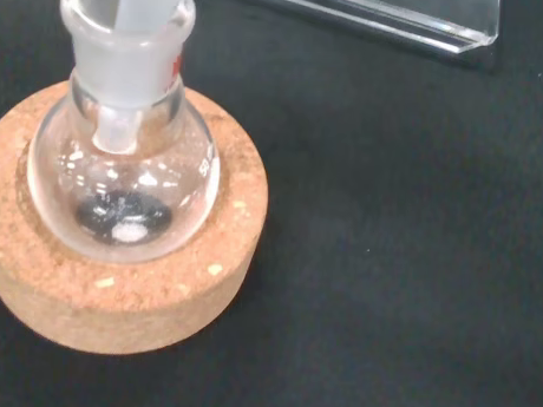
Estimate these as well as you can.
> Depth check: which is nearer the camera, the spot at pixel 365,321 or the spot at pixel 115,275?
the spot at pixel 115,275
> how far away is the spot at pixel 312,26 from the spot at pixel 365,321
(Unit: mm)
about 127 millimeters
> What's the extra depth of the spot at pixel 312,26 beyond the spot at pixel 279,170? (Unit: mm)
about 43 millimeters
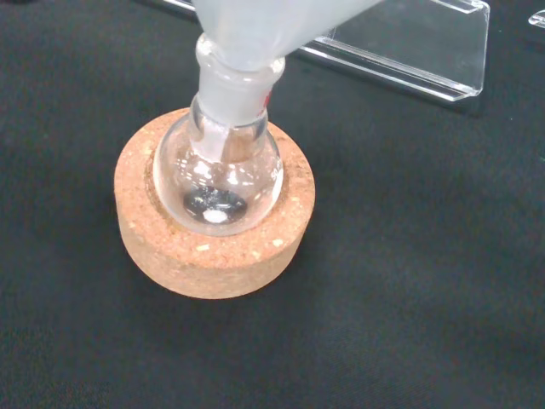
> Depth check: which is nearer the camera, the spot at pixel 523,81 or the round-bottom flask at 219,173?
the round-bottom flask at 219,173
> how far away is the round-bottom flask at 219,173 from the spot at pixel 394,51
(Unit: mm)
about 169 millimeters
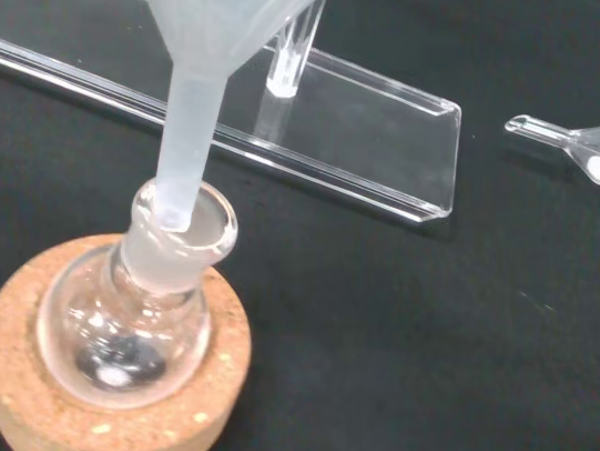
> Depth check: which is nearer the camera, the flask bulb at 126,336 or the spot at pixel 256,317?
the flask bulb at 126,336
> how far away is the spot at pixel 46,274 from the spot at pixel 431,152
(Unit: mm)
about 209 millimeters
